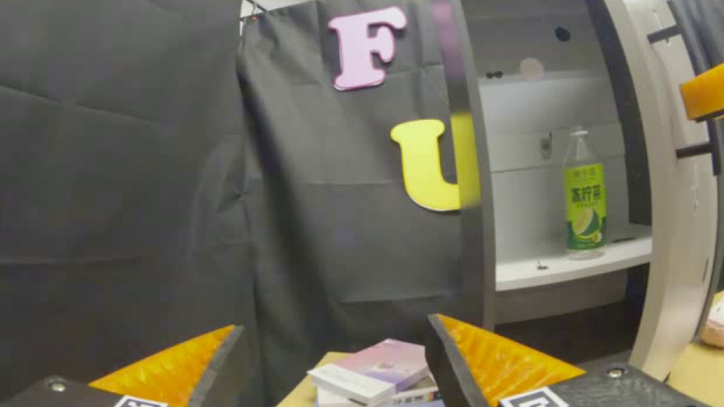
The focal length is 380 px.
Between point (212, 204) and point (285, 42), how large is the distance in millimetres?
721

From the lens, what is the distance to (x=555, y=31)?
0.652m

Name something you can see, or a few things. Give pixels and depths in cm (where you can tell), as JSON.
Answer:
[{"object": "bottle", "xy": [584, 195], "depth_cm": 45.4}, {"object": "cabinet shelf", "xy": [572, 265], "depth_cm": 45.7}, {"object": "door", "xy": [660, 172]}]

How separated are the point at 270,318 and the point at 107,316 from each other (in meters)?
0.545

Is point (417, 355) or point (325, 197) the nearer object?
point (417, 355)

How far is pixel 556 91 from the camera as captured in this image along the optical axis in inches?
26.05

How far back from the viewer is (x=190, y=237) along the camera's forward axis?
2.958ft

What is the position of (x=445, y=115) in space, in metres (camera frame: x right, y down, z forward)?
(0.255, -0.290, 1.070)

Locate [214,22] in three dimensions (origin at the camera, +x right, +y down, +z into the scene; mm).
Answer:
(-508, -693, 1064)

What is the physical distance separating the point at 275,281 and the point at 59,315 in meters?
0.660

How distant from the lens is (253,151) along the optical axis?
3.779 ft

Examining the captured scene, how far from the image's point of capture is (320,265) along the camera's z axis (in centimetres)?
108.6

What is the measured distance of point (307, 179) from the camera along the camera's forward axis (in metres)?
1.116

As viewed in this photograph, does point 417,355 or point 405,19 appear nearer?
point 417,355

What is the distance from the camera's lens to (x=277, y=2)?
7.312ft

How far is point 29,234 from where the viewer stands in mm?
482

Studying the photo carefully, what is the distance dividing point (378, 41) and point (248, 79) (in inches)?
18.82
